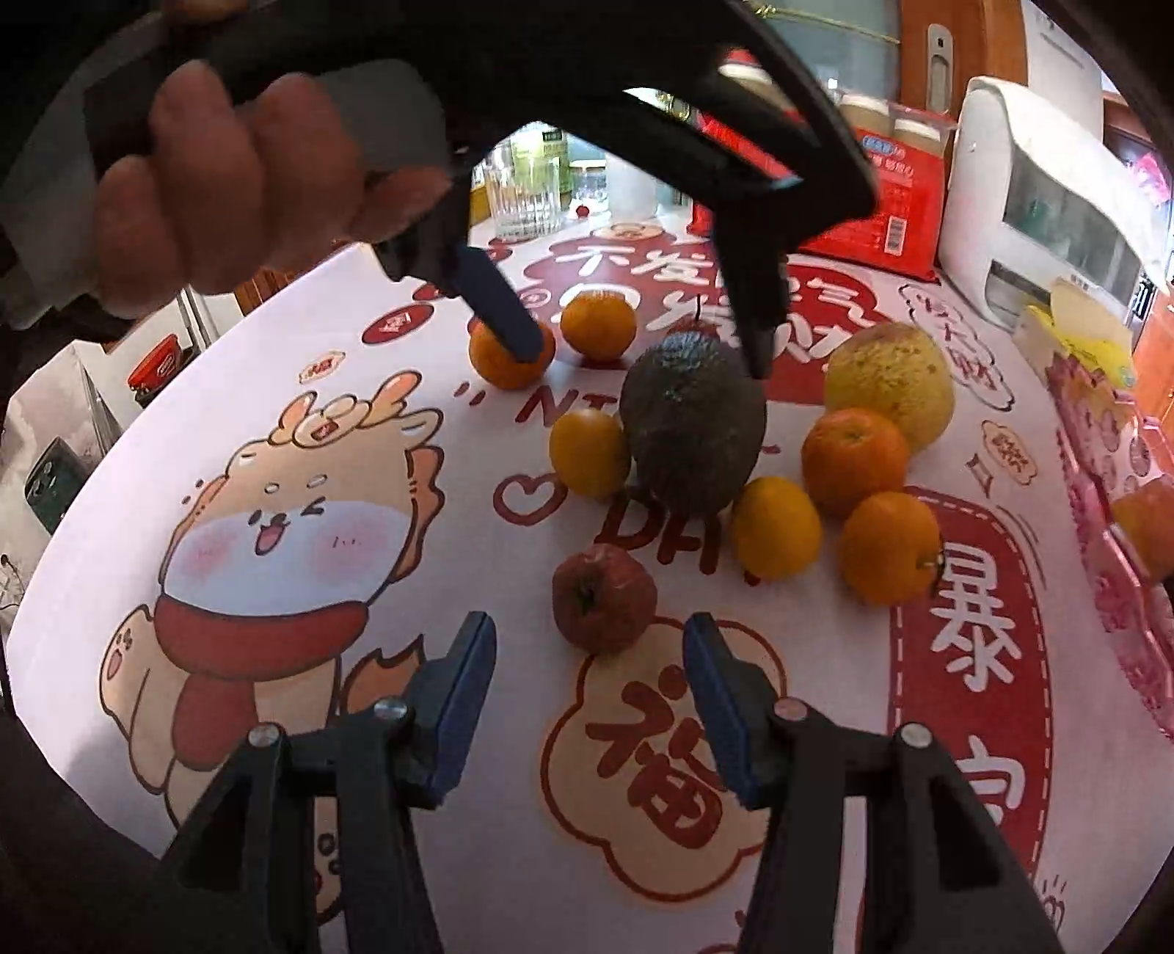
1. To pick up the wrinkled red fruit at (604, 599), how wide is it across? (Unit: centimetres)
3.2
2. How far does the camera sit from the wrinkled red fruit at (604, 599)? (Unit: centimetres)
12.3
